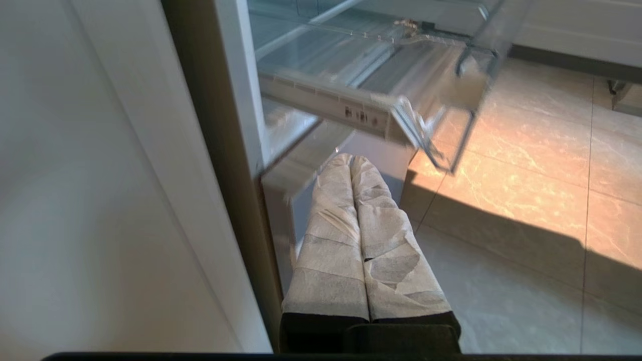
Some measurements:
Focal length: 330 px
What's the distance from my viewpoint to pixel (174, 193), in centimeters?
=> 34.4 cm from the camera.
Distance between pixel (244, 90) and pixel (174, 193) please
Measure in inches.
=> approx 5.2 in
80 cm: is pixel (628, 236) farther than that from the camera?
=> Yes
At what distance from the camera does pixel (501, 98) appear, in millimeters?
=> Looks like 2066 mm.
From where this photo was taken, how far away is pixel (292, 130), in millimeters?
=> I'd estimate 464 mm.
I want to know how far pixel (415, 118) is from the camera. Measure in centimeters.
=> Looks like 35.4 cm.
